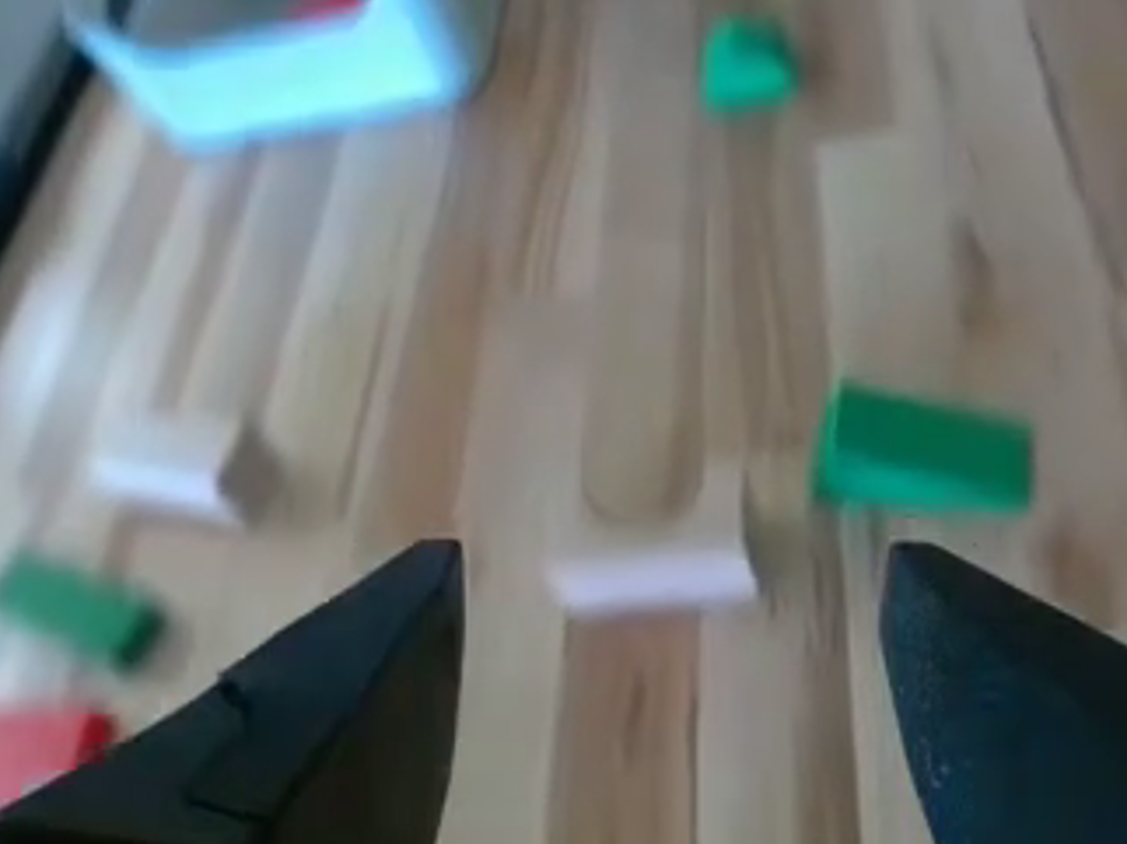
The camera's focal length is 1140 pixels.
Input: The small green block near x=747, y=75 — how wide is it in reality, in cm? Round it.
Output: Around 4 cm.
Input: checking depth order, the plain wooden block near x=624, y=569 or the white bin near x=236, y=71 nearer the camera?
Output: The plain wooden block.
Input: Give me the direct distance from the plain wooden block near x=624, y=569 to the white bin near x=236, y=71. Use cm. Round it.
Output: Around 34 cm.
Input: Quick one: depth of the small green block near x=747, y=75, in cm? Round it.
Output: Around 47 cm.
